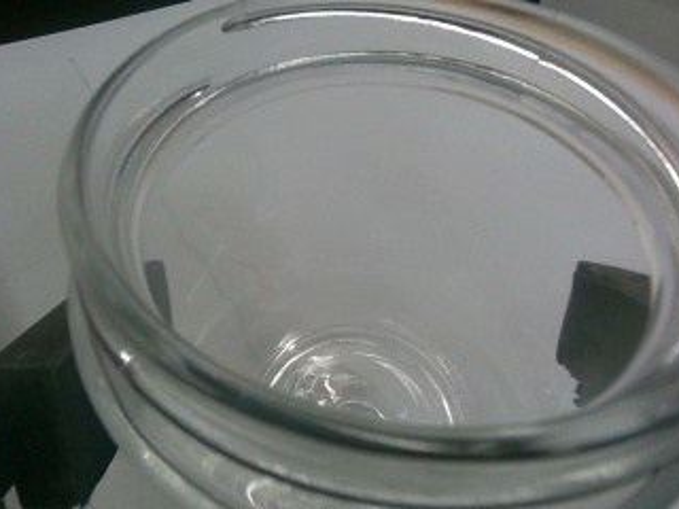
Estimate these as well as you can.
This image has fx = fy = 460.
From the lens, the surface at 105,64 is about 0.35 m away.
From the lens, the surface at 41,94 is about 0.32 m away.
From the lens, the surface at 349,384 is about 0.19 m away.
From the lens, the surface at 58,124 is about 0.30 m away.
